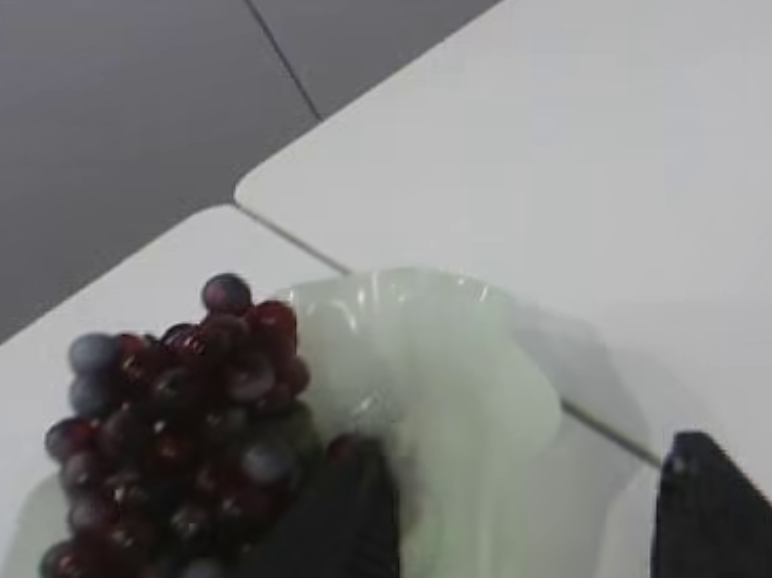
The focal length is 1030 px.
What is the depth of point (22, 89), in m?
0.935
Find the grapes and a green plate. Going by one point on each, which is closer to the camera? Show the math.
Grapes: at (169, 459), depth ≈ 36.2 cm
Green plate: at (463, 415), depth ≈ 41.2 cm
Depths: 36.2 < 41.2
Closer: grapes
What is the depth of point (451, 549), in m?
0.376
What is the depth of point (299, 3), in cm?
105.3
